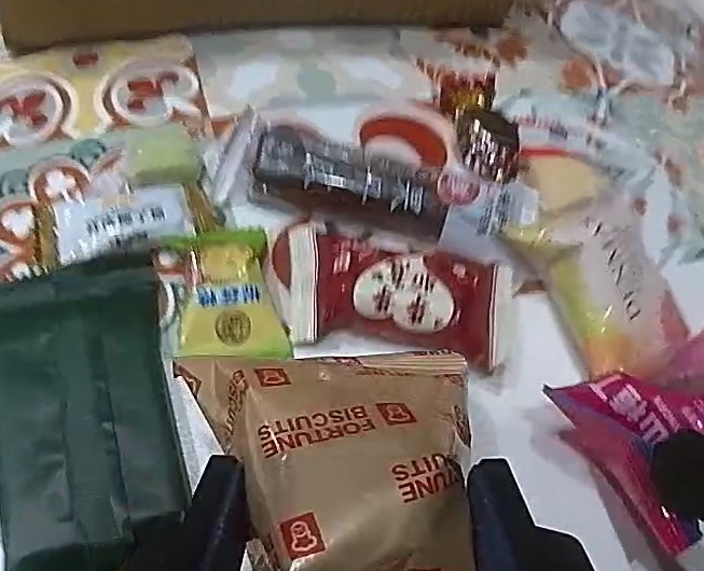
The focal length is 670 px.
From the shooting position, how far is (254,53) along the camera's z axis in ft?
0.874

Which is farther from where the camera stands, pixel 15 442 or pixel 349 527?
pixel 15 442

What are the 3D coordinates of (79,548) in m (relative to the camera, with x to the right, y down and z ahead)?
(-0.062, 0.059, 0.132)

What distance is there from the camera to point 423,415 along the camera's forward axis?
118mm

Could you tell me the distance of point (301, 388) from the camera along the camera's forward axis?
4.62 inches

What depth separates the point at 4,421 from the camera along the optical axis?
0.148 m

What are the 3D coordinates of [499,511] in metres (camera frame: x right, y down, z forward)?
(0.023, 0.036, 0.099)

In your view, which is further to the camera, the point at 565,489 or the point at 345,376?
the point at 565,489

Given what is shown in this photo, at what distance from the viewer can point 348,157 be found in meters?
0.206

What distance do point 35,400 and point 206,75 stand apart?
152 millimetres

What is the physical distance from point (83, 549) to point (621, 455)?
130mm

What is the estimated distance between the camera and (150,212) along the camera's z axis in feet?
0.624

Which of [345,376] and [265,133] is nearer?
[345,376]

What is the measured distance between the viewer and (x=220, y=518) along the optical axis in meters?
0.096

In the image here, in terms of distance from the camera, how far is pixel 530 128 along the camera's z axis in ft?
0.853

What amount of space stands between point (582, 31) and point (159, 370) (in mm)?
289
